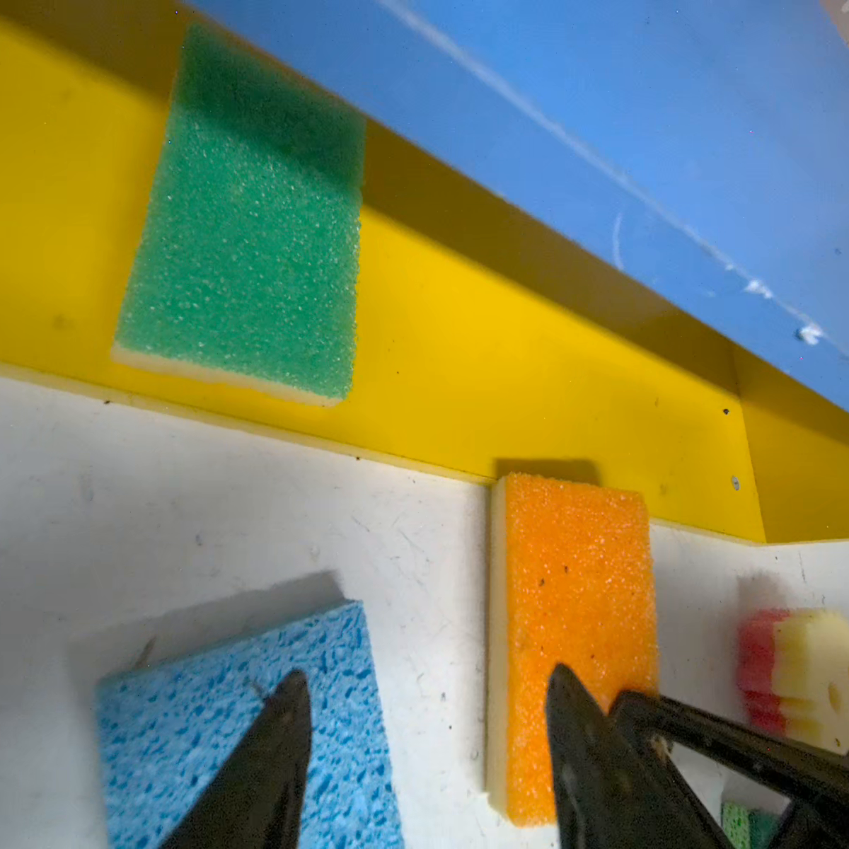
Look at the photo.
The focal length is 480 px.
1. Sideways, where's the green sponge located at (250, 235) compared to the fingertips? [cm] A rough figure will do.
Left by 6 centimeters
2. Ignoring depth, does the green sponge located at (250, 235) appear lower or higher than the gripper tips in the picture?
Higher
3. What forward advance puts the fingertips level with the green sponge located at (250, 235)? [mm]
103 millimeters
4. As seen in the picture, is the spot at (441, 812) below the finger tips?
Yes
